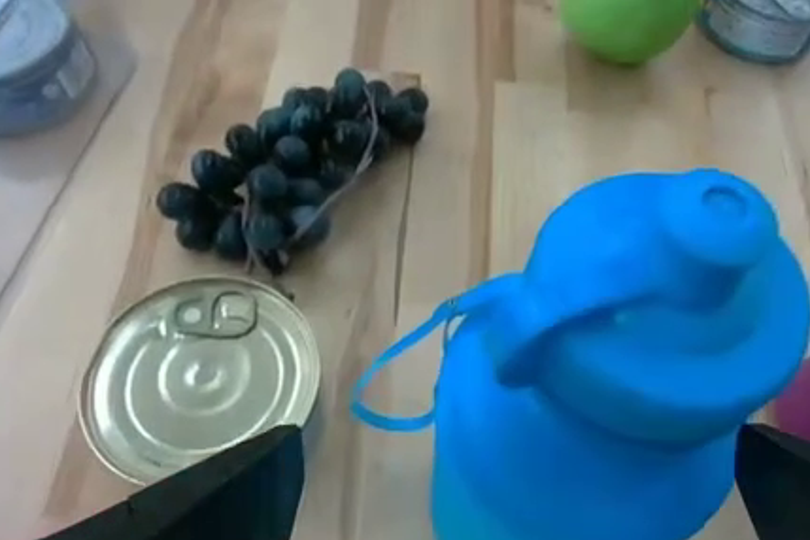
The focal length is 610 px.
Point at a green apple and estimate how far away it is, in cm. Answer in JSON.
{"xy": [624, 25], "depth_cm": 34.1}
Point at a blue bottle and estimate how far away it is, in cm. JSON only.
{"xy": [624, 346], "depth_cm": 9.6}
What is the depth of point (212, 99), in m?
0.34
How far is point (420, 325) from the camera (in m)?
0.29
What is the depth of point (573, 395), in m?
0.10
